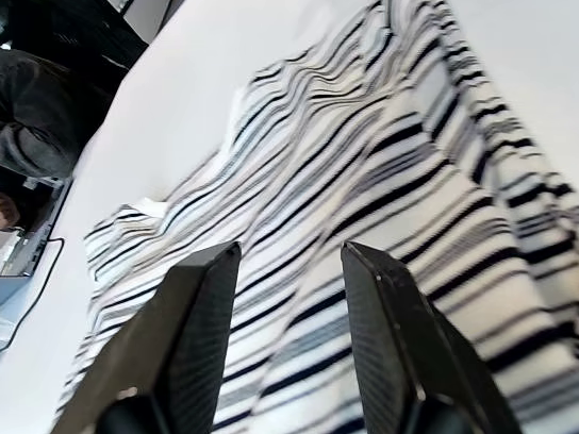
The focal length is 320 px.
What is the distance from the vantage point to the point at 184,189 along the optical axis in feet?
1.018

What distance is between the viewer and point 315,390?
11.3 cm

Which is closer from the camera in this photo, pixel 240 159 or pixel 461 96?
pixel 461 96

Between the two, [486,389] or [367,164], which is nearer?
[486,389]

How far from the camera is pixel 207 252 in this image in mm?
87

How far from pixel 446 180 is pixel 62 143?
35.08 inches

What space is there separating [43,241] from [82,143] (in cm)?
26.0

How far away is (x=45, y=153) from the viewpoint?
0.756m

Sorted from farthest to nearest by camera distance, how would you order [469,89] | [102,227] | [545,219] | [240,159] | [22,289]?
[22,289]
[102,227]
[240,159]
[469,89]
[545,219]

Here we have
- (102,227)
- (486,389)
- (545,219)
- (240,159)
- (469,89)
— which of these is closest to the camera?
(486,389)

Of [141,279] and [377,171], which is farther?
[141,279]

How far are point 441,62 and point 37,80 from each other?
95.5 cm

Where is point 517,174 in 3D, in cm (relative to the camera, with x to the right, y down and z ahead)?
(8.0, -1.5, 11.1)

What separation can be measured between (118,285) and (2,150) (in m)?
0.700

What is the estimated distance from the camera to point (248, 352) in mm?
153

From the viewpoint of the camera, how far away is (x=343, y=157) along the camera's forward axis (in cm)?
17.1

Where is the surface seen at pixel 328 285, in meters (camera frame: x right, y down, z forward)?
(0.016, 0.029, 0.132)

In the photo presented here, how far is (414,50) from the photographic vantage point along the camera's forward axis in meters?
0.174

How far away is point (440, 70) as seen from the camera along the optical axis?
0.509 feet

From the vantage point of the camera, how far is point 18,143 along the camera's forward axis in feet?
2.464

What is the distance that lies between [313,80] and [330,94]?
0.031 meters

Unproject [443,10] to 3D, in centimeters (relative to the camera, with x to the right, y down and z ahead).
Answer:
(8.1, -10.9, 17.4)
